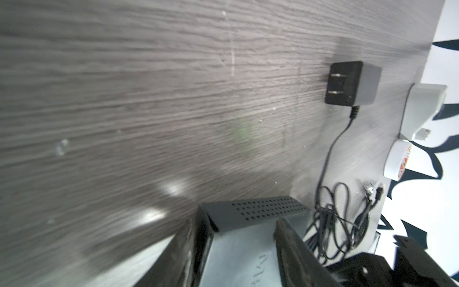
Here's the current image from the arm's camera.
Measured along the approach axis, the fingertips are short of the plug at column 354, row 77 by 8cm.
Viewed through the wrist-mounted camera, the plug at column 354, row 77 is displaced vertically from the gripper's boresight by 7cm up.
With the gripper as reference, the plug at column 354, row 77 sits to the right.
